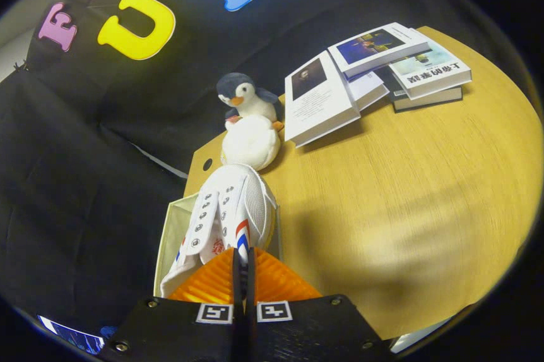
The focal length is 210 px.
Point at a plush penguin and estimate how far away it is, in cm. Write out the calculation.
Position in the image: (250, 99)
Edge pixels: (222, 101), (279, 101)
Size in pixels = 279 - 222 = 57 px
True size ≈ 15.0 cm
Depth = focal length * true size / size in pixels = 210 * 15.0 / 57 = 55.3 cm
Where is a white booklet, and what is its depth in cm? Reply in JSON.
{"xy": [320, 103], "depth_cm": 38.1}
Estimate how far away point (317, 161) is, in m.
0.426
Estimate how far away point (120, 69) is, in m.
0.655
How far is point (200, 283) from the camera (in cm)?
9.6
